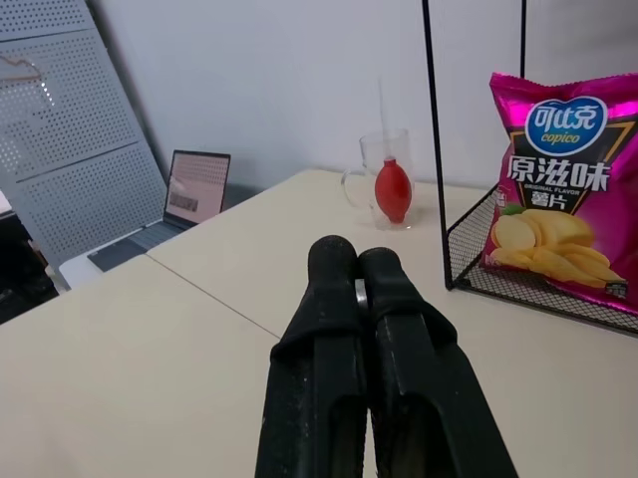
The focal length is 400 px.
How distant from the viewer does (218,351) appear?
1.283 ft

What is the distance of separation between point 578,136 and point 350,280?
284mm

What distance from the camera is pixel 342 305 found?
73 mm

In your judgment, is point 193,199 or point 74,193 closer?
point 193,199

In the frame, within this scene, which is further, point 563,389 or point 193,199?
point 193,199

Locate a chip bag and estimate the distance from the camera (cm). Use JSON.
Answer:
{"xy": [551, 189], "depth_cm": 30.6}

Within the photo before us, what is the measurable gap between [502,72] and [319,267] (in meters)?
0.51

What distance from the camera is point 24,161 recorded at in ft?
3.94

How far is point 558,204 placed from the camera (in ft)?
1.00

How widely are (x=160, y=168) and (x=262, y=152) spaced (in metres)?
0.70

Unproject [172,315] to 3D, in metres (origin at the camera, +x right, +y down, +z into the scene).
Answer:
(-0.169, 0.089, 0.467)

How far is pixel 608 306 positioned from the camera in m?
0.33

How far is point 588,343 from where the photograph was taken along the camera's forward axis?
0.30m

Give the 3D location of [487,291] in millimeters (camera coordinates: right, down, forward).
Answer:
(166, 49, 374)

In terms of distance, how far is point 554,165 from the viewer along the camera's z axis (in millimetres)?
298

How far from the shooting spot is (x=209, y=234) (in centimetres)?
65.9

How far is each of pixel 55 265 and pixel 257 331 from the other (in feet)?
3.97

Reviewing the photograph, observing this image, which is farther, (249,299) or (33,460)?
(249,299)
